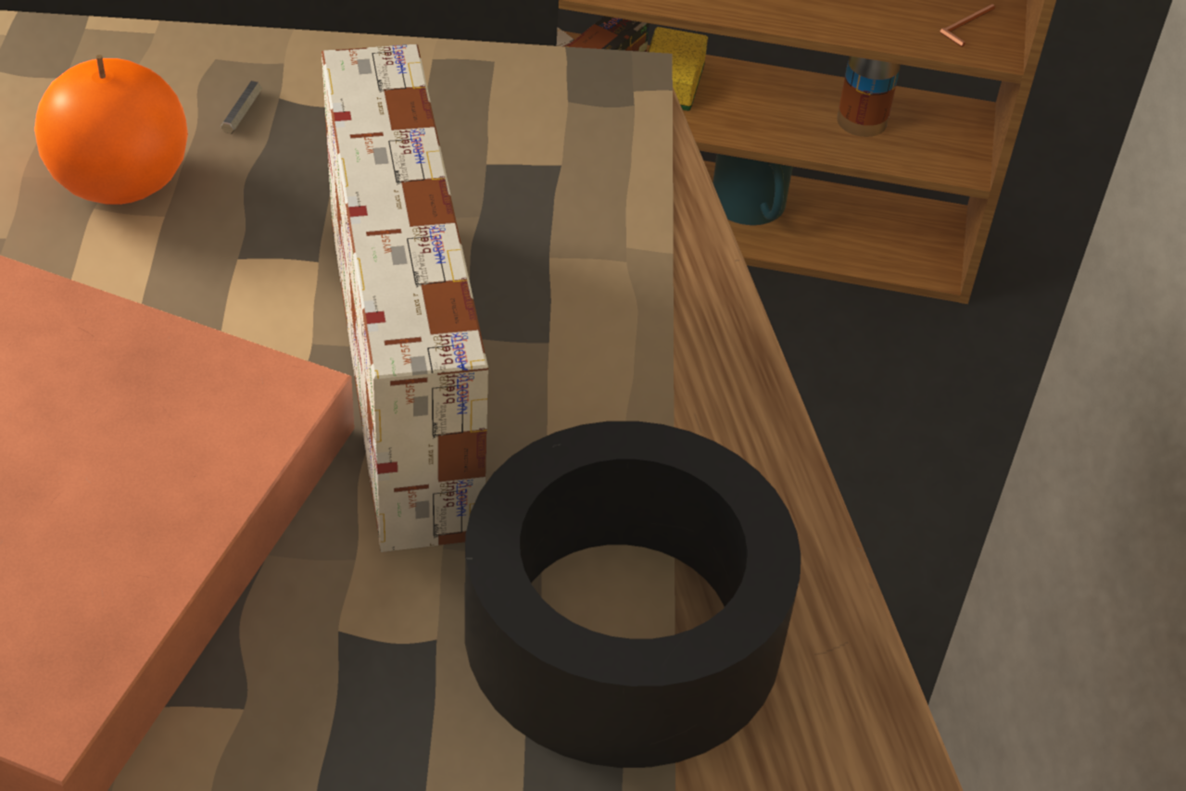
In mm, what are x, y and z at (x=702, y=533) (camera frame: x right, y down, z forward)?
(39, 49, 641)

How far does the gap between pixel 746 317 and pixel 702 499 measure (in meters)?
0.142

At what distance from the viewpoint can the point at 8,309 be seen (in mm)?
684

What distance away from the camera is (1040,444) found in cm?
112.0

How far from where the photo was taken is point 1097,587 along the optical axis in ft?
3.508

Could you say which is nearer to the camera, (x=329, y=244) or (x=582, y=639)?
(x=582, y=639)

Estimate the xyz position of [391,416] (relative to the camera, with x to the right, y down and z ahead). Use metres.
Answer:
(-0.067, 0.007, 0.603)

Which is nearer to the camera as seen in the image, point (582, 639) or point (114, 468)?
point (582, 639)

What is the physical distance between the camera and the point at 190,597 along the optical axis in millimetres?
599

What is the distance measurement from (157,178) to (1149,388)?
0.539 metres

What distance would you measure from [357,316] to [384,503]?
0.068 m

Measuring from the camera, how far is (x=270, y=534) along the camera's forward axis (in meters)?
0.646

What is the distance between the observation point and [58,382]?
66.0 centimetres

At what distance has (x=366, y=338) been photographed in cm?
60.2

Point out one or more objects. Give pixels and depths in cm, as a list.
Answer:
- box [405, 297]: 61.4 cm

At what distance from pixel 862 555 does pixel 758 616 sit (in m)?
0.095

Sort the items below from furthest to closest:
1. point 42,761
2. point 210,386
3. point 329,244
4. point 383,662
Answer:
point 329,244
point 210,386
point 383,662
point 42,761

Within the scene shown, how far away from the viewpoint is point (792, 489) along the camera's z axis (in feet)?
2.258
